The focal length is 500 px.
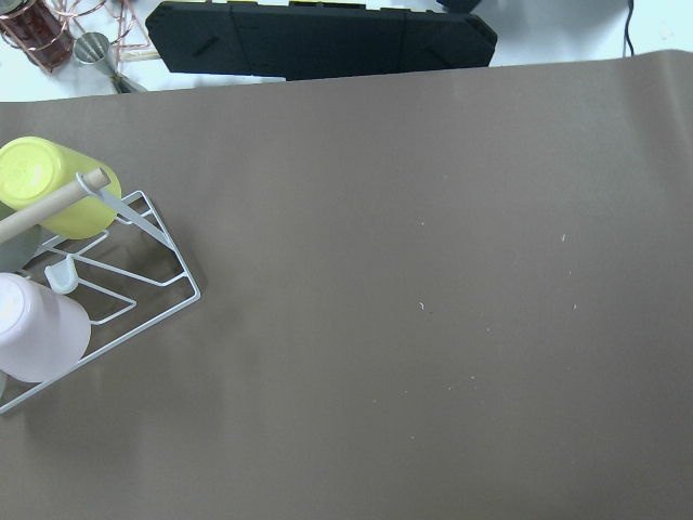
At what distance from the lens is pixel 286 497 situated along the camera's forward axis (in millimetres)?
470

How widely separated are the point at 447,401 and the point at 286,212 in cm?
25.1

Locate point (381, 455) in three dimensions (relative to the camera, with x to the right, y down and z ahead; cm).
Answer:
(3.3, 18.3, 47.8)

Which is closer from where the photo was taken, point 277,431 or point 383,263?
point 277,431

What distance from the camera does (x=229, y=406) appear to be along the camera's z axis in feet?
1.602

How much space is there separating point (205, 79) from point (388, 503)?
541mm

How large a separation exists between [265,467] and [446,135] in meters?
0.387

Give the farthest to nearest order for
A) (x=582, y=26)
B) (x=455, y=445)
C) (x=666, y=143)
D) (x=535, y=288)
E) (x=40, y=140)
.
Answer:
1. (x=582, y=26)
2. (x=666, y=143)
3. (x=535, y=288)
4. (x=455, y=445)
5. (x=40, y=140)

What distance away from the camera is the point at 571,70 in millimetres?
566

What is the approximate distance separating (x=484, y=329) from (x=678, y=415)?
201mm

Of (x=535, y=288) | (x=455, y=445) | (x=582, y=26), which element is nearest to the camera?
(x=455, y=445)

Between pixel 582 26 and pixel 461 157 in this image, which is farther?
pixel 582 26

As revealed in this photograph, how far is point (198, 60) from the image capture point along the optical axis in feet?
2.001

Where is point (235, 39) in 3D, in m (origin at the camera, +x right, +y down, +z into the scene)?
(-0.127, -0.253, 0.571)

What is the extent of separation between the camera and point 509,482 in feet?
1.550

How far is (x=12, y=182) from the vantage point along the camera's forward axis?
0.372 metres

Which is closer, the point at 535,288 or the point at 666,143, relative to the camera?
the point at 535,288

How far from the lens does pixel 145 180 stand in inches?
21.23

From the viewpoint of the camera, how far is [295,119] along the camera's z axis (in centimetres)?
55.4

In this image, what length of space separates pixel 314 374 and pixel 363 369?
48 millimetres

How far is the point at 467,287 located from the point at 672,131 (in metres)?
0.291

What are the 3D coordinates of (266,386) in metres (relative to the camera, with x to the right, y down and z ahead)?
(-0.078, 0.121, 0.492)

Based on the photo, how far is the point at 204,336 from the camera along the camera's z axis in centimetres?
50.3
